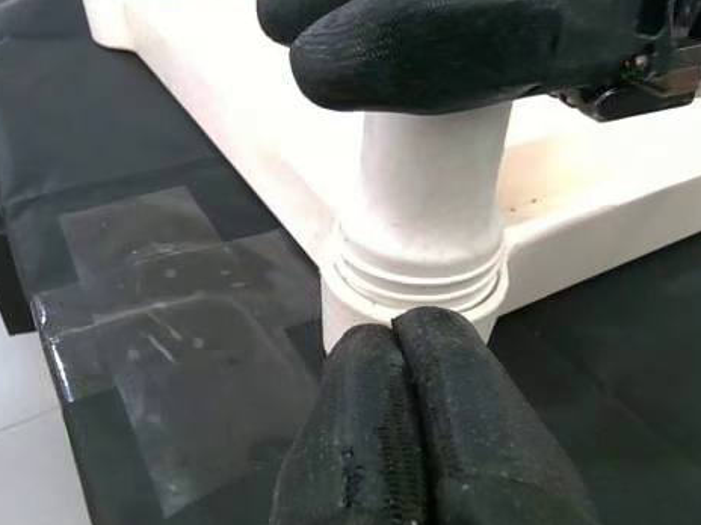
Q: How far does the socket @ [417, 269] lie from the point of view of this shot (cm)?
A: roughly 14.9 centimeters
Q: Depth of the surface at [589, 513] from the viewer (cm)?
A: roughly 5.8 centimeters
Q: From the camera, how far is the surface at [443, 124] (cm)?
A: roughly 12.4 centimeters
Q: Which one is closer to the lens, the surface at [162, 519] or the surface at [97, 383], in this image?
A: the surface at [162, 519]
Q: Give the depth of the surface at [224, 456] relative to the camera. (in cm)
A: roughly 15.4 centimeters
